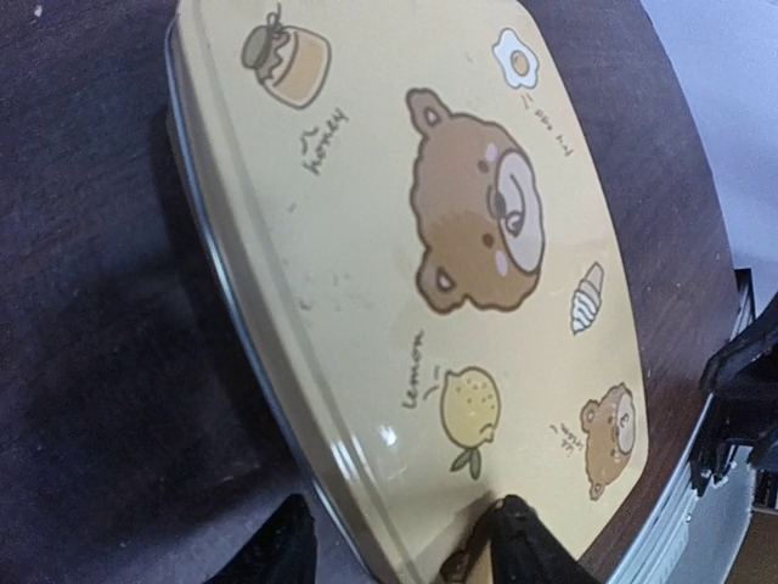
Operator: For the gripper to line up with the lid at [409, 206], what vertical move in the gripper frame is needed? Roughly is fine.
Robot: Target offset 3 inches up.
Operator: Please tell me the depth of the lid as seen from the camera. Roughly is fine.
Robot: Somewhere near 3 inches.
